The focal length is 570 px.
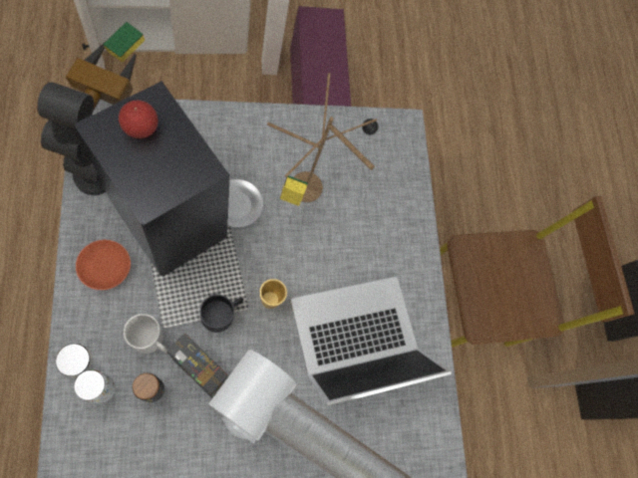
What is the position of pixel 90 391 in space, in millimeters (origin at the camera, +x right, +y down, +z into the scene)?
(-541, 362, 1357)

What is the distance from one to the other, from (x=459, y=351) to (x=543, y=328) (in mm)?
489

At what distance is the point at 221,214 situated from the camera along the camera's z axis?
4.781ft

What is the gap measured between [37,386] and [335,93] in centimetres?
175.3

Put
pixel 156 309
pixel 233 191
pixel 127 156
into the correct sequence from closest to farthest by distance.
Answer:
1. pixel 127 156
2. pixel 156 309
3. pixel 233 191

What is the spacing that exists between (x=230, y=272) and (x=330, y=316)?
0.312 meters

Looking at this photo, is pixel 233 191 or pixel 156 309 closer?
pixel 156 309

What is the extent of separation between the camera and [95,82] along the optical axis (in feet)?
4.826

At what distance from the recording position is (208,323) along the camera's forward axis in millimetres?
1584

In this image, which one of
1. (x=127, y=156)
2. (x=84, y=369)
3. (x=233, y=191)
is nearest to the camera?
(x=127, y=156)

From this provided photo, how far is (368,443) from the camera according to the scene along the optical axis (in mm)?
1561

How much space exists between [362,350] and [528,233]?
43.16 inches

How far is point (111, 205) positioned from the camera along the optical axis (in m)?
1.647

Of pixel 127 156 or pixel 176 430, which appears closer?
pixel 127 156

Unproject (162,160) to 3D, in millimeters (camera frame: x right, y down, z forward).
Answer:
(-338, -169, 1242)

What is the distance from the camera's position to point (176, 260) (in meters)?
1.552

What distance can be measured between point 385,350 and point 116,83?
1023 millimetres

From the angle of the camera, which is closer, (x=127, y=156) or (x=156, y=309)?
(x=127, y=156)

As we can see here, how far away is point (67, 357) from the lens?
147.0 centimetres

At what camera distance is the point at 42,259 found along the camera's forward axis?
96.66 inches

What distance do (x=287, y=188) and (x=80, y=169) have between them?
56.6 centimetres

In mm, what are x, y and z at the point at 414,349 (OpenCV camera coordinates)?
(274, 317, 1651)

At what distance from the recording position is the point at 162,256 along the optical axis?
57.01 inches
